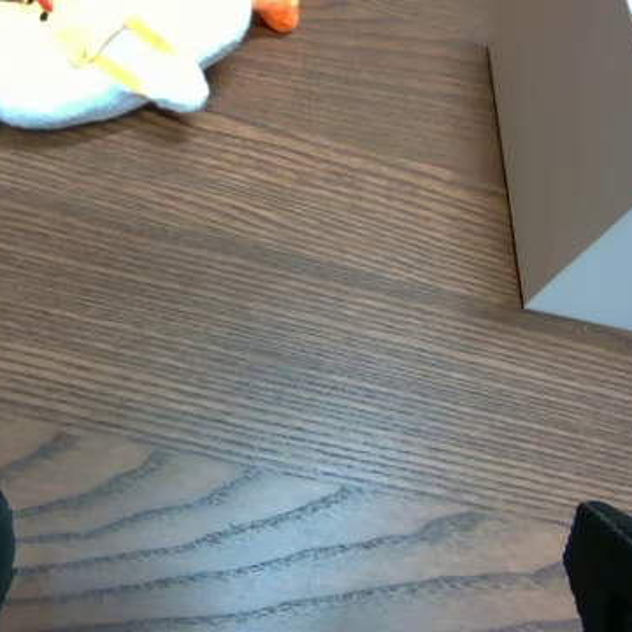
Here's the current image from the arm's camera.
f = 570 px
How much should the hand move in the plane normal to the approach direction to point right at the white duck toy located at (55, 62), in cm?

left: 9.0 centimeters and up: 6.5 centimeters

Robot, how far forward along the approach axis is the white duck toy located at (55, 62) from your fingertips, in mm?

163 millimeters

